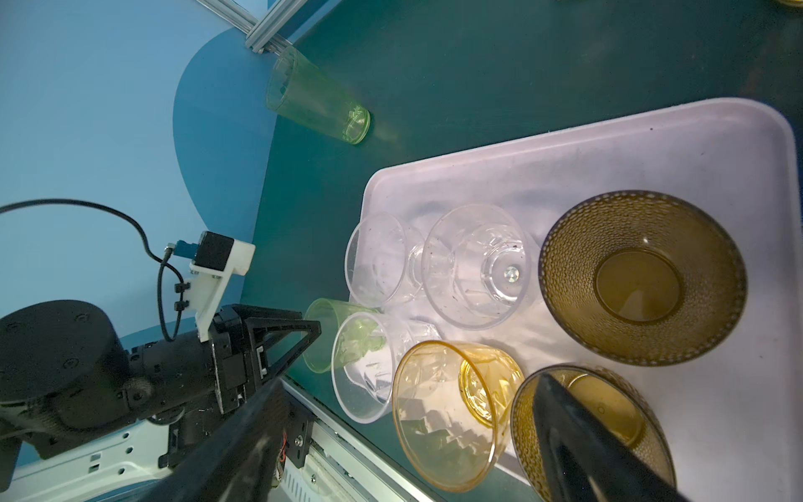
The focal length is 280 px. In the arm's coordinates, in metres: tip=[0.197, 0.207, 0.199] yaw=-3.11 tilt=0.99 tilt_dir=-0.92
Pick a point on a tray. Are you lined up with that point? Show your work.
Tray: pixel (709, 152)
Going straight down, the gripper lands at: (553, 357)
Gap right in the picture ≈ 0.116 m
Gap up in the picture ≈ 0.130 m
Picture right, in the arm's axes = (cos(yaw), sin(yaw)) = (cos(-3.11), sin(-3.11)) = (-1.000, -0.032)
Picture up, in the arm's axes = (-sin(yaw), cos(yaw)) = (0.032, -1.000)
Move = gap right × picture right + gap up × picture up = 0.116 × (-1.000, -0.032) + 0.130 × (0.032, -1.000) = (-0.112, -0.134) m
Target = tip + move = (0.197, 0.207) + (-0.112, -0.134) = (0.085, 0.073) m
Length of the move = √((-0.112)² + (-0.134)²) = 0.175 m
Lined up (within 0.02 m)? 0.175 ≥ 0.02, so no
